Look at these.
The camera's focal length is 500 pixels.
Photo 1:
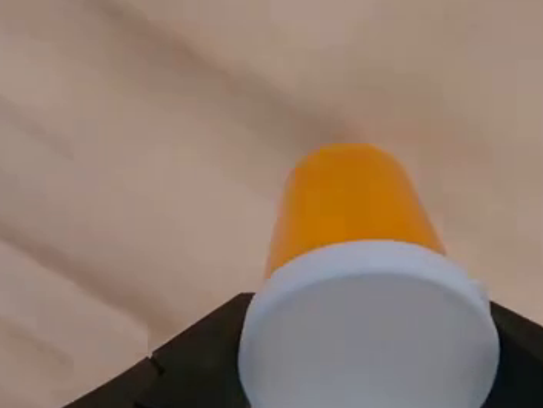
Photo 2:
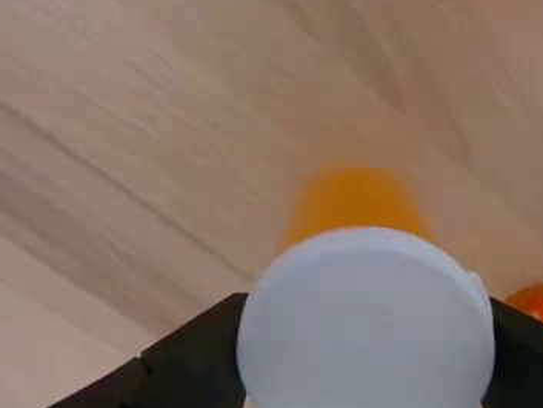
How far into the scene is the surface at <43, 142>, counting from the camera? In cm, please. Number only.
20.8
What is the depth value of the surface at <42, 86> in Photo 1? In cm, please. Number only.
24.5
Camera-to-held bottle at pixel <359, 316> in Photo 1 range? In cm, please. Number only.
7.8
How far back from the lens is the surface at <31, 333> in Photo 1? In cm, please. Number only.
28.9
